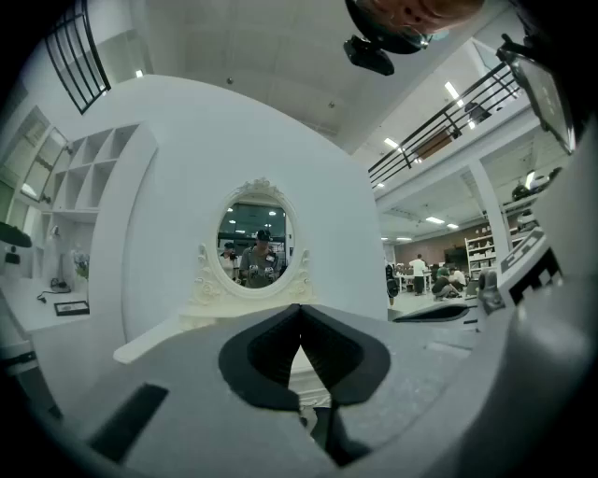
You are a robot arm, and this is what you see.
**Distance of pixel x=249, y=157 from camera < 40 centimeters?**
nope

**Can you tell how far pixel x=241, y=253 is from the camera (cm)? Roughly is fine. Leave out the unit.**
76

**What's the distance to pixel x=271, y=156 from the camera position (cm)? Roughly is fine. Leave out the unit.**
94

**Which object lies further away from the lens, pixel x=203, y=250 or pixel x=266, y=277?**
pixel x=266, y=277

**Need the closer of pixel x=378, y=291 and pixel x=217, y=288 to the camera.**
pixel x=217, y=288

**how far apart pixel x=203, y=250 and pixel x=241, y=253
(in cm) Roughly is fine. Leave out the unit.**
21

